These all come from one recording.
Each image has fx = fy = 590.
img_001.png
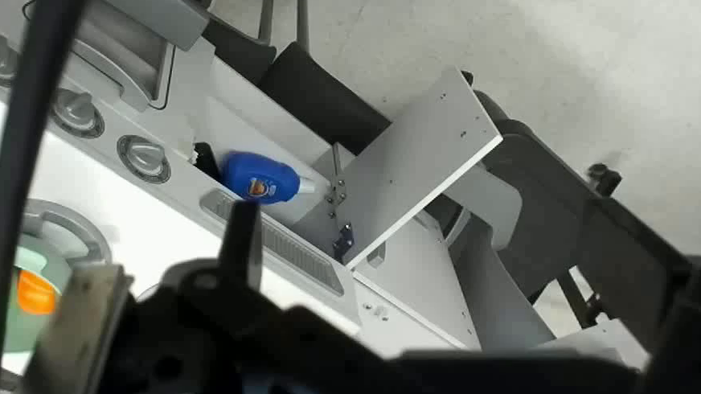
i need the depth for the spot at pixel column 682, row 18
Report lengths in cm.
140.5cm.
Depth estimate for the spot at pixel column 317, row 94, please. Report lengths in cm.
92.3cm.
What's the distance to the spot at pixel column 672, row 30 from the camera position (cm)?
142.0cm.
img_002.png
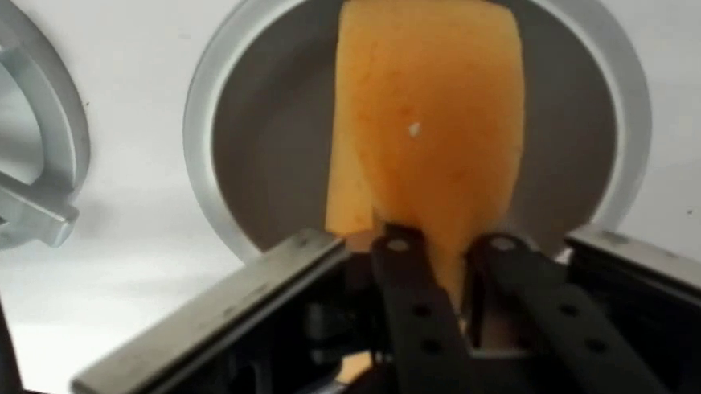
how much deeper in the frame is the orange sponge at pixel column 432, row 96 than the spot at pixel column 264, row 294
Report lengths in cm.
3.2cm.
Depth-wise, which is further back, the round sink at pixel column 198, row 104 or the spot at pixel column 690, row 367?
The round sink at pixel column 198, row 104.
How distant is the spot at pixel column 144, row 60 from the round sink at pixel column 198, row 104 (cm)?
2.4cm.
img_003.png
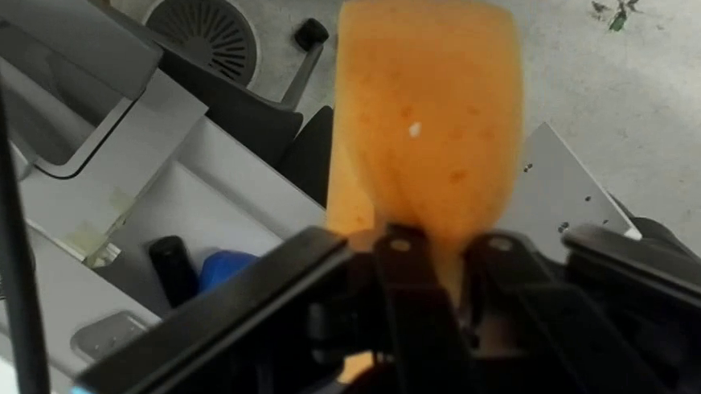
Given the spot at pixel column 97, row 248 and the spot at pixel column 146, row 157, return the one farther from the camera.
The spot at pixel column 146, row 157.
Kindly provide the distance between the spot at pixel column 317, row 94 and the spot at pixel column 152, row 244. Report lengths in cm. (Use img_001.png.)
45.5cm.
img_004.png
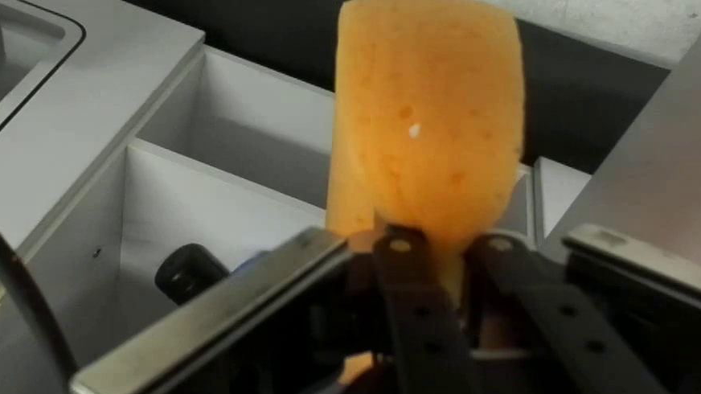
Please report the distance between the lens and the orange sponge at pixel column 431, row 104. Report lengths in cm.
13.5cm.
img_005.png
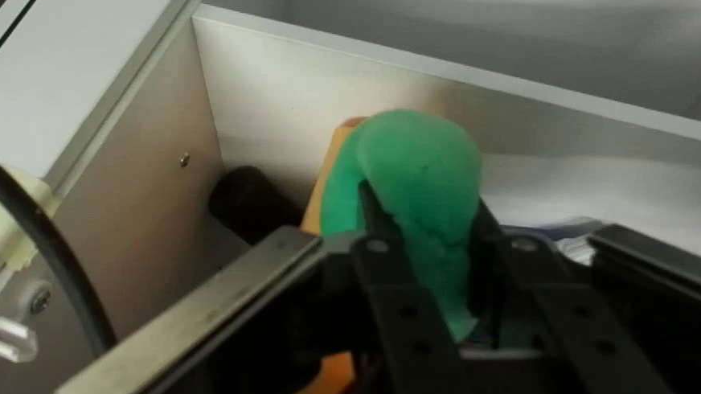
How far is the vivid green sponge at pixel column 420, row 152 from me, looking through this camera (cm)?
16.1cm.
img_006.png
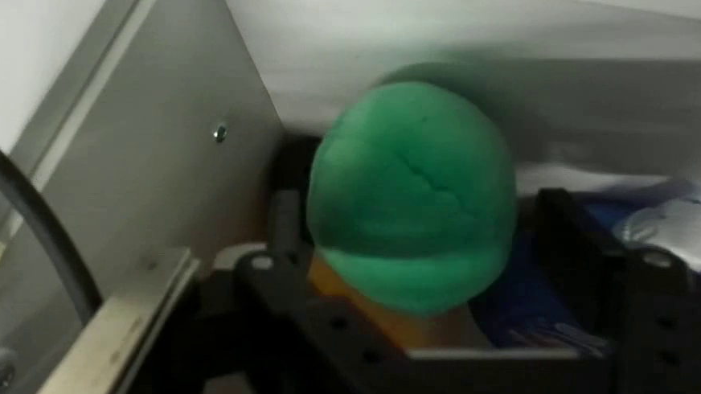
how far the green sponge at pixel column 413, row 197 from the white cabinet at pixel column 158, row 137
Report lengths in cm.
7.9cm.
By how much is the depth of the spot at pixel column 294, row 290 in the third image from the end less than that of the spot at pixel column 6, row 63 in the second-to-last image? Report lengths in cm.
9.8cm.
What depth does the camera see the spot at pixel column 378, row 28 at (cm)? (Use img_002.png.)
14.6cm.
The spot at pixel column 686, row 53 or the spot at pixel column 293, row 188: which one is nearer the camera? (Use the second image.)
The spot at pixel column 686, row 53.
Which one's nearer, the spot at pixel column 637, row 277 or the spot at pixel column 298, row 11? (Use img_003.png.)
The spot at pixel column 637, row 277.
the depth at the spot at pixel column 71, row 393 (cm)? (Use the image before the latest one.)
8.3cm.
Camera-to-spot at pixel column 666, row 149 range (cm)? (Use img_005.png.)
22.1cm.
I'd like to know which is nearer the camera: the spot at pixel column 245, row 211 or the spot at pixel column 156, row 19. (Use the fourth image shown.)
The spot at pixel column 245, row 211.
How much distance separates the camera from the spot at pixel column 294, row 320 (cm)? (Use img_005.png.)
11.5cm.
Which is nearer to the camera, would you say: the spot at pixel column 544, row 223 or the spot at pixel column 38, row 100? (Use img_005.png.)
The spot at pixel column 38, row 100.
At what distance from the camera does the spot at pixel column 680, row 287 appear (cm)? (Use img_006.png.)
11.7cm.
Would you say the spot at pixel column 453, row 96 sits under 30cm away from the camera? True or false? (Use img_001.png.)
False.
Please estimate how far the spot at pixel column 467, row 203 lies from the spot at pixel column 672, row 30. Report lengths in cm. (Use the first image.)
93.7cm.
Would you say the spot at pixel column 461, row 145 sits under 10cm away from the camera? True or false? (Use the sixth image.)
False.
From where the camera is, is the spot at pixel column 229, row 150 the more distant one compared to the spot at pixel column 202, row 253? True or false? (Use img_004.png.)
True.
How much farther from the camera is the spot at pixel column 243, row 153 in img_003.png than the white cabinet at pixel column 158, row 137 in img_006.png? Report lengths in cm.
45.9cm.
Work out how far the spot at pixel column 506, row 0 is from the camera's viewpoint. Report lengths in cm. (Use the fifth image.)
31.1cm.
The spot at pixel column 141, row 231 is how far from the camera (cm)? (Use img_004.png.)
37.4cm.
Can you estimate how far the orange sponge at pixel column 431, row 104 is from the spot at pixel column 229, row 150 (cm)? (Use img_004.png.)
34.1cm.
